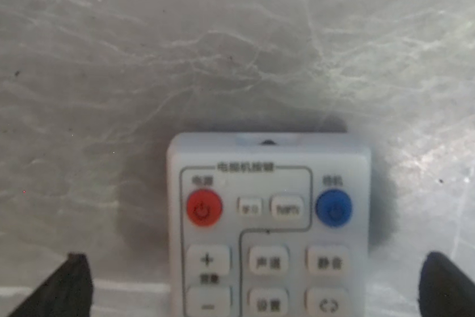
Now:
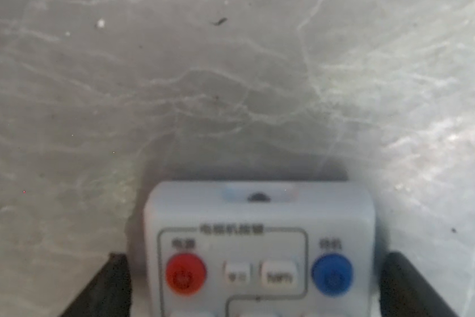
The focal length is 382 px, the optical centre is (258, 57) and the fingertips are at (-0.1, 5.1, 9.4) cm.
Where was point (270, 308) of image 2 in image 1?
[279, 240]
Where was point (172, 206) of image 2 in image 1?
[192, 149]
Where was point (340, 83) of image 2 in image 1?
[339, 45]
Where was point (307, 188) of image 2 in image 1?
[311, 137]
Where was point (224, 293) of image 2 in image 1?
[238, 226]
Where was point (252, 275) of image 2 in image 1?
[263, 208]
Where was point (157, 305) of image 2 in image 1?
[177, 238]
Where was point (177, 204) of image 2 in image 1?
[197, 147]
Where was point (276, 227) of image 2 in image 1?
[284, 165]
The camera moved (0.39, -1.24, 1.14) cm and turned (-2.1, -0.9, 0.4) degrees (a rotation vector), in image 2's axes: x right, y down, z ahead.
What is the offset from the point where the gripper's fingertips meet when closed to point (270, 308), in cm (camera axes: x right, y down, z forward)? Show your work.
In image 1: (279, 240)
Lens distortion: small
With the camera's turn undone = (279, 240) rotated by (2.1, 0.9, -0.4) degrees = (286, 223)
Shift in y = 223 - 308 = -85 px
Pixels from centre = 223 - 57 = 166 px
Depth = (focal length × move down - pixels from centre × move ahead) / shift = (382 × (-1.24) - 166 × 1.14) / (-85) = (-473.68 - 189.24) / (-85) = -662.92 / (-85) = 7.8 cm
Right of the camera ≈ 0.3 cm
Down from the camera ≈ 4.8 cm
From the fingertips = (right, down, depth) - fingertips = (0.3, 4.8, 7.8) - (-0.1, 5.1, 9.4) = (0.4, -0.3, -1.6) cm
Would closing now pinch that exact spot? yes
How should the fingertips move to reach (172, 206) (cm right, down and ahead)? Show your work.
In image 1: (192, 149)
Lens distortion: small
With the camera's turn undone = (192, 149) rotated by (2.1, 0.9, -0.4) degrees = (199, 135)
Shift in y = 135 - 206 = -71 px
Pixels from centre = 135 - 57 = 78 px
Depth = (focal length × move down - pixels from centre × move ahead) / shift = (382 × (-1.24) - 78 × 1.14) / (-71) = (-473.68 - 88.92) / (-71) = -562.6 / (-71) = 7.9 cm
Right of the camera ≈ -1.8 cm
Down from the camera ≈ 2.9 cm
From the fingertips = (right, down, depth) - fingertips = (-1.8, 2.9, 7.9) - (-0.1, 5.1, 9.4) = (-1.7, -2.2, -1.5) cm
Would closing now pinch that exact spot? no
